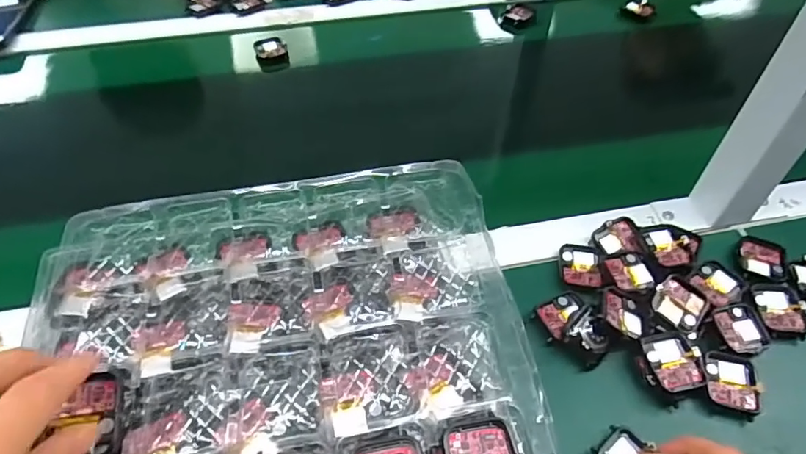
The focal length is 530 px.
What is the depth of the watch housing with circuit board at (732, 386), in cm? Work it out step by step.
Edge pixels: (706, 352), (751, 420)
True span: about 5.9 cm
Span in pixels = sqrt((751 - 706)^2 + (420 - 352)^2) = 82 px
Distance from the camera = focal length * true span / span in pixels = 530 * 5.9 / 82 = 38.1 cm
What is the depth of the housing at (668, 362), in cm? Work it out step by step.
Edge pixels: (668, 332), (679, 393)
True span: about 4.5 cm
Span in pixels = sqrt((679 - 668)^2 + (393 - 332)^2) = 62 px
Distance from the camera = focal length * true span / span in pixels = 530 * 4.5 / 62 = 38.5 cm
